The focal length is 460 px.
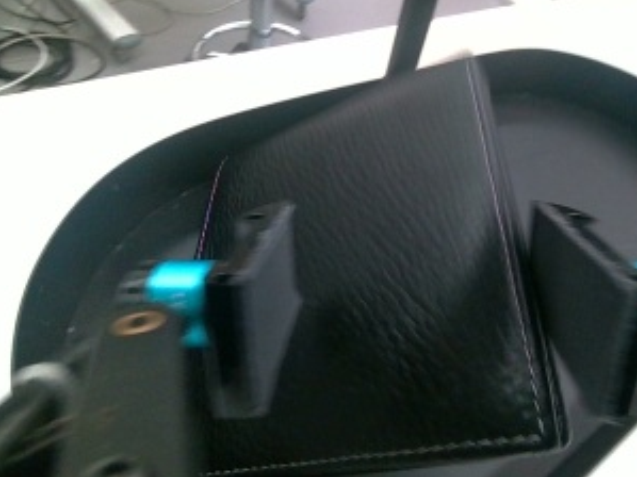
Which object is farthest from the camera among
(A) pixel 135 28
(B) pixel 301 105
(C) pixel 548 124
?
(A) pixel 135 28

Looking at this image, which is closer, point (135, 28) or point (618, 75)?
point (618, 75)

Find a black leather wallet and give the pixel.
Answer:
(399, 256)

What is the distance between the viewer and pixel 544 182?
215 mm

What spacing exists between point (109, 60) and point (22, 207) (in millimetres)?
1244

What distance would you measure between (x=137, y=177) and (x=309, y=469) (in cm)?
10.5

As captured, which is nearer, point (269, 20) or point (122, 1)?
point (269, 20)

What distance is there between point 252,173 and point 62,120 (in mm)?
97

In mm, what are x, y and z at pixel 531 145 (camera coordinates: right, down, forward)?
(111, -48, 229)

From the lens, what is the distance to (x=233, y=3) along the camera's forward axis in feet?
4.96

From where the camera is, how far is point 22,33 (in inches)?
49.38

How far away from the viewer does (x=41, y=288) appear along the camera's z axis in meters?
0.13

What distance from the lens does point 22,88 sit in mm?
1151

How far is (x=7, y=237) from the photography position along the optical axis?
0.558 feet

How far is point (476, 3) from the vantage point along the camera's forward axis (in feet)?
5.56

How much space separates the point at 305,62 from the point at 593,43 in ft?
0.70

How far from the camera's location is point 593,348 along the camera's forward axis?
7.7 cm

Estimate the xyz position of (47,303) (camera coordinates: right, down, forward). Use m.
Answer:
(-0.072, 0.017, 0.132)
